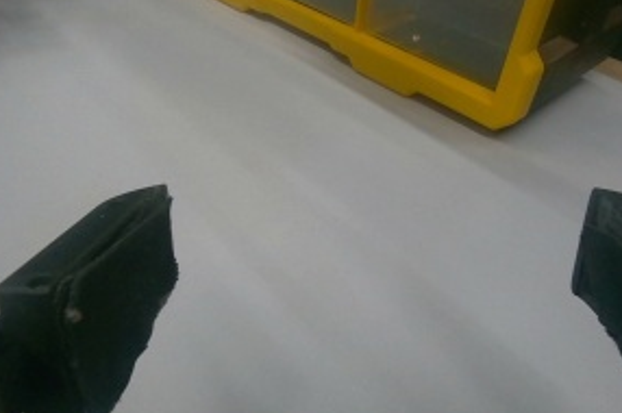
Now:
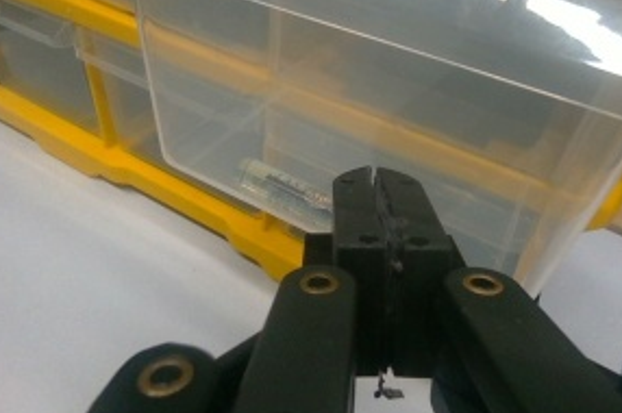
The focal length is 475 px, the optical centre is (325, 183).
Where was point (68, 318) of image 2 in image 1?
[215, 66]
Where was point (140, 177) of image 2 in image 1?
[275, 3]
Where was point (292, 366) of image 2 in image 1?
on the gripper
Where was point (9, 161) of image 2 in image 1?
out of view
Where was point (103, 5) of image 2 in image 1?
out of view
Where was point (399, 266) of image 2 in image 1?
out of view
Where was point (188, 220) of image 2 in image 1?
[303, 39]
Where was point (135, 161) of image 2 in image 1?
out of view
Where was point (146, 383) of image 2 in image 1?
on the gripper
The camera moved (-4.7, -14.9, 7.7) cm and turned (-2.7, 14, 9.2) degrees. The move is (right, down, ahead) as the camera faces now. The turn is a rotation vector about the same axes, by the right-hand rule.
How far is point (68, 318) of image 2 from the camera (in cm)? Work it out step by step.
In image 1: (215, 66)
Lens distortion: small
With the camera's turn undone = (215, 66) rotated by (2.7, -14, -9.2) degrees = (59, 60)
Parallax in y = 60 - 318 = -258 px
Pixels from centre = 60 - 183 = -123 px
Depth = (focal length · move down - pixels from centre · move ahead) / parallax = (475 · (-14.9) - (-123) · 7.7) / (-258) = (-7077.5 - (-947.1)) / (-258) = -6130.4 / (-258) = 23.8 cm
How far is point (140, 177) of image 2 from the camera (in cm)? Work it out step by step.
In image 1: (275, 3)
Lens distortion: small
With the camera's turn undone = (275, 3) rotated by (2.7, -14, -9.2) degrees = (117, -15)
Parallax in y = -15 - 177 = -192 px
Pixels from centre = -15 - 183 = -198 px
Depth = (focal length · move down - pixels from centre · move ahead) / parallax = (475 · (-14.9) - (-198) · 7.7) / (-192) = (-7077.5 - (-1524.6)) / (-192) = -5552.9 / (-192) = 28.9 cm
